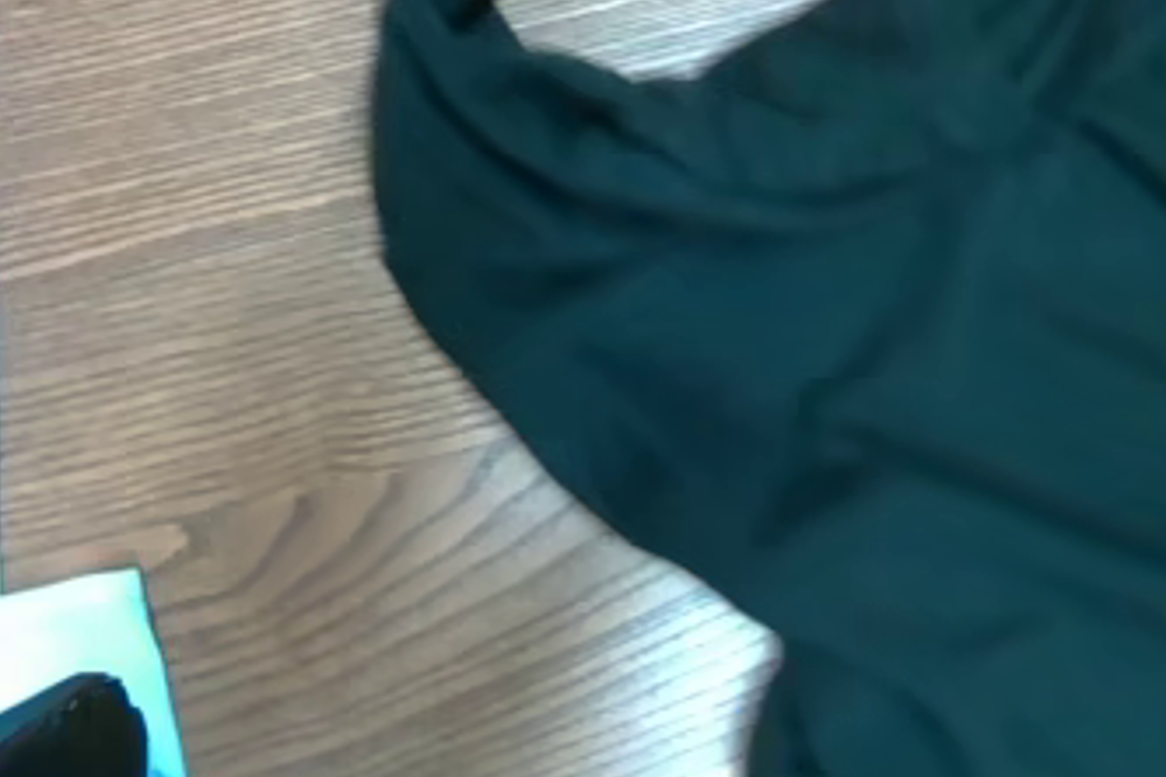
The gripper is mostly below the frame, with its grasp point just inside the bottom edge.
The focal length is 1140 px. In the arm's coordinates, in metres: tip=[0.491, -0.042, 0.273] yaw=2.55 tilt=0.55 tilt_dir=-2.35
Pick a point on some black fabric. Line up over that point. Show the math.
Black fabric: at (1132, 323)
Spot straight below the gripper: (591, 517)
Gap right in the picture: about 0.183 m
Gap up in the picture: about 0.066 m
Picture right, in the arm's axes = (cos(yaw), sin(yaw)) = (cos(2.55), sin(2.55)) = (-0.830, 0.558)
Picture up, in the arm's axes = (-sin(yaw), cos(yaw)) = (-0.558, -0.830)
Move = gap right * picture right + gap up * picture up = 0.183 * (-0.830, 0.558) + 0.066 * (-0.558, -0.830) = (-0.189, 0.047) m
New position = tip + move = (0.491, -0.042) + (-0.189, 0.047) = (0.302, 0.005) m
Distance to move = sqrt((-0.189)^2 + 0.047^2) = 0.195 m
Lined up before the move (within 0.02 m)? 0.195 >= 0.02, so no
